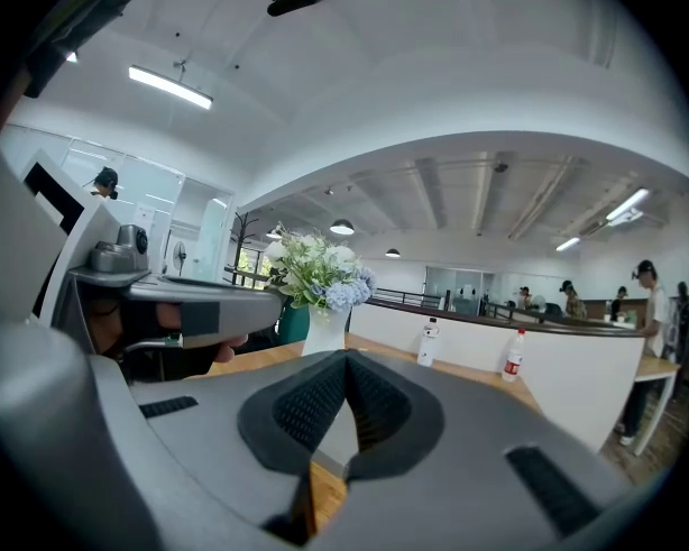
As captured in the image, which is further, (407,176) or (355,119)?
(407,176)

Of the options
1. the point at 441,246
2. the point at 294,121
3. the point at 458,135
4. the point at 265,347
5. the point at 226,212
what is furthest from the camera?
the point at 441,246

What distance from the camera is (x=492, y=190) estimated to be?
2813 millimetres

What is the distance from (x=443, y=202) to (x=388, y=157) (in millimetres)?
3795

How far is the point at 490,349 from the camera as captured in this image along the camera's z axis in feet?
1.974

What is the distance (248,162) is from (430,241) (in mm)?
5973

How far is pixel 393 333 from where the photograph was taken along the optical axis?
893 mm

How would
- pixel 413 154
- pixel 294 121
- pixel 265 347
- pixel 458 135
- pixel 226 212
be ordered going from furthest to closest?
pixel 226 212 > pixel 294 121 > pixel 265 347 > pixel 413 154 > pixel 458 135

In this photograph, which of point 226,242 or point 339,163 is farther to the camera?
point 226,242

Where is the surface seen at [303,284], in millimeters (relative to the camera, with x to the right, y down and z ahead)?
(-65, 15, 265)

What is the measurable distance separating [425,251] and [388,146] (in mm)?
5363

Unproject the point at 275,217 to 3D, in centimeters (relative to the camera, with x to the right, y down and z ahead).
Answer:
(-258.6, -217.2, 584.6)

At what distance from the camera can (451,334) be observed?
0.717m

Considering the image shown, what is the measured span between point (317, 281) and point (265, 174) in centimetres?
295.9

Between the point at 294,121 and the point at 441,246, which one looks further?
the point at 441,246

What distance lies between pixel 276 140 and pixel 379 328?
3.284 m

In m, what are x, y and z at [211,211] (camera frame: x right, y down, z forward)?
(-2.759, -1.303, 2.830)

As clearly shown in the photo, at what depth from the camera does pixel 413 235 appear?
6.013 meters

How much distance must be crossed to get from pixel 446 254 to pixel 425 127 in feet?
17.684

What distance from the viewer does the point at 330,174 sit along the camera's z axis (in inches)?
62.60

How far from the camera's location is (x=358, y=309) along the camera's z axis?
40.53 inches

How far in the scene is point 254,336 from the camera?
122.8cm

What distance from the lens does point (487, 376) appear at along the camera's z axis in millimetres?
541
